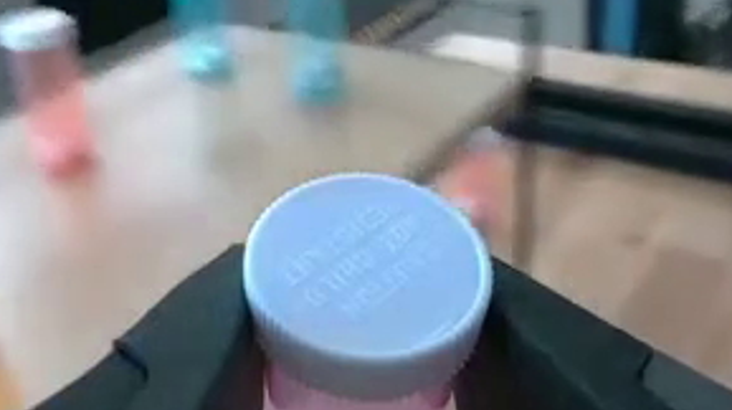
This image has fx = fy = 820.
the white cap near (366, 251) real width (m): 0.026
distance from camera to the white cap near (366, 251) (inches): 3.6
